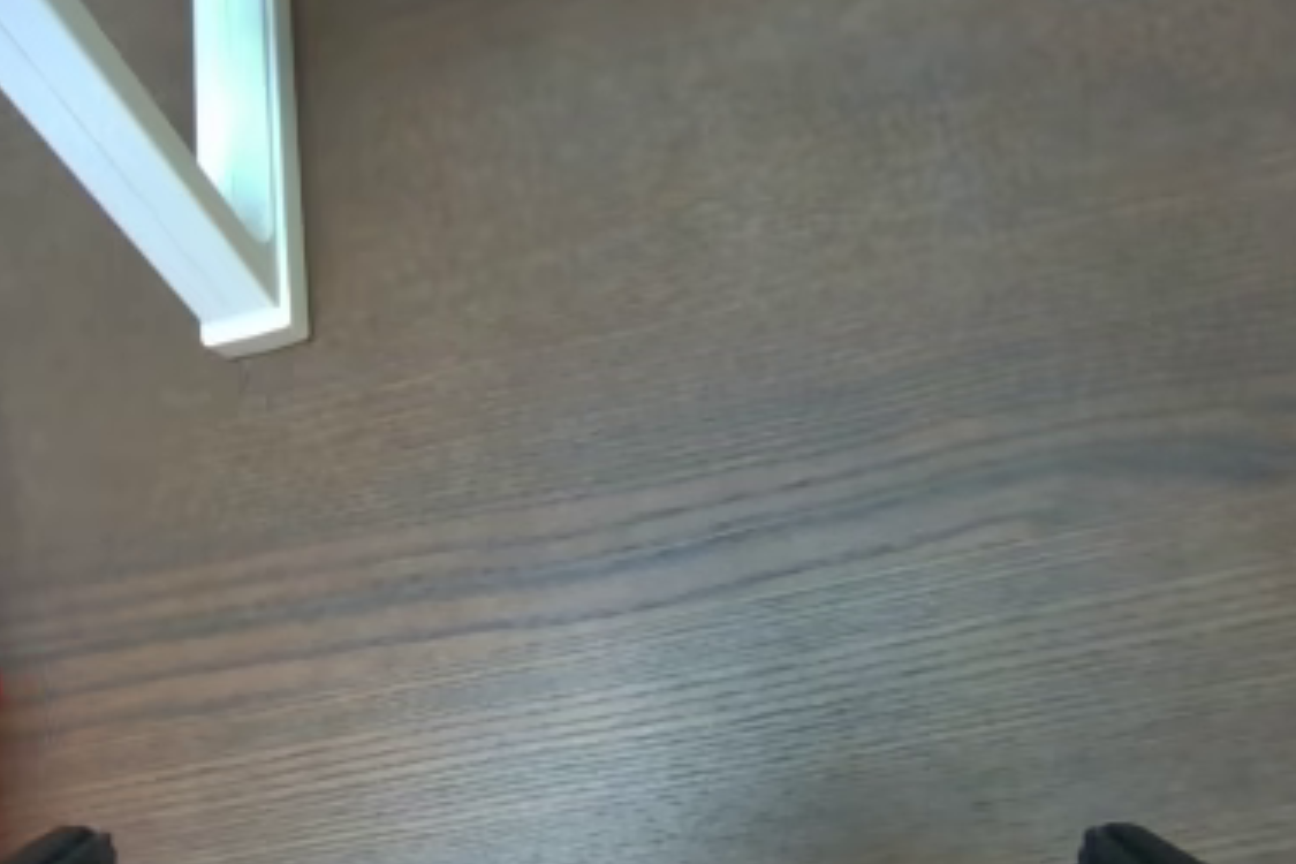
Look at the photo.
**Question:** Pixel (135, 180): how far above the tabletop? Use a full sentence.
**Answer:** Relative to the tabletop, the height of pixel (135, 180) is 0.06 m.

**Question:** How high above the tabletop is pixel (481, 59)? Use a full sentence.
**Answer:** Relative to the tabletop, the height of pixel (481, 59) is 0.00 m.

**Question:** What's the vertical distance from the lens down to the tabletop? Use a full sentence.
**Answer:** The camera is 0.25 m above the tabletop.

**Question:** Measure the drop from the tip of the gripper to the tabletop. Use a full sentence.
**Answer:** The fingertips are 0.15 m off the tabletop.

